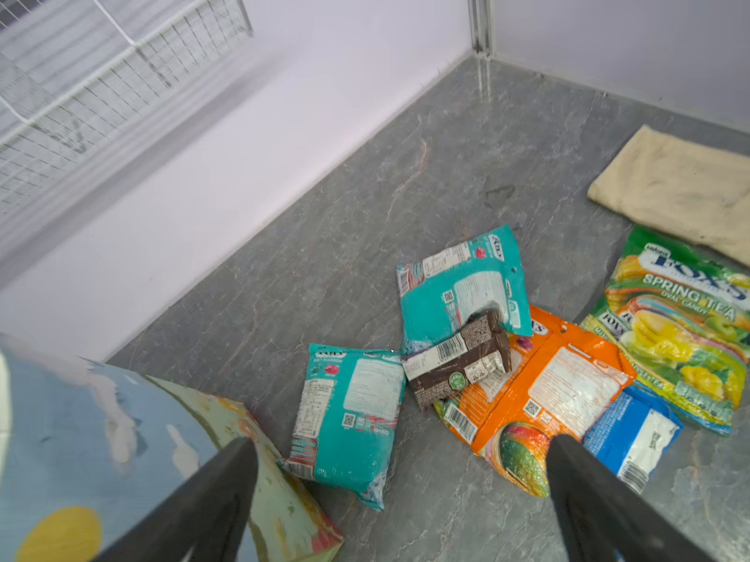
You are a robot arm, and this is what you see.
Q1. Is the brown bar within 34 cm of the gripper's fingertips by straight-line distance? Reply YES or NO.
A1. YES.

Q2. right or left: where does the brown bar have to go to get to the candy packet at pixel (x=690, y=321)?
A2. Right.

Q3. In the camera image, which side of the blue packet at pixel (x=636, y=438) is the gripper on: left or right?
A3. Left.

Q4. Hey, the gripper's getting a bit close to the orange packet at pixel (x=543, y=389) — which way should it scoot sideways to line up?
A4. Right.

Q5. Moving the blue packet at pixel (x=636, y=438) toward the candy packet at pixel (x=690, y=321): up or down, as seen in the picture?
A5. Up.

